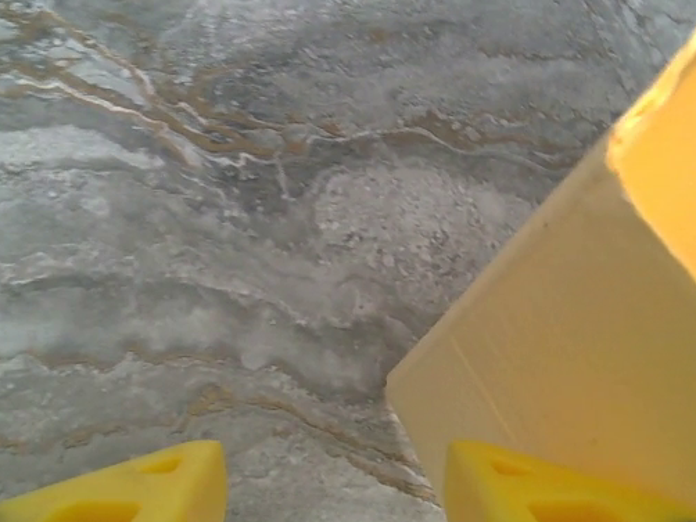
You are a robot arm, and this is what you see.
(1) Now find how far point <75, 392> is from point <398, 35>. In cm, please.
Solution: Approx. 16.1 centimeters
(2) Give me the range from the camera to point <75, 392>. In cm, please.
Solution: Approx. 11.8 centimeters
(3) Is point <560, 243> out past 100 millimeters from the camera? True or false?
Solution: False
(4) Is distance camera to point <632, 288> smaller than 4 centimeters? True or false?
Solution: False
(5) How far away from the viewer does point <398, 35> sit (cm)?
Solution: Approx. 20.2 centimeters
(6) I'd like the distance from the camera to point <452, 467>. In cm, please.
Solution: Approx. 8.7 centimeters
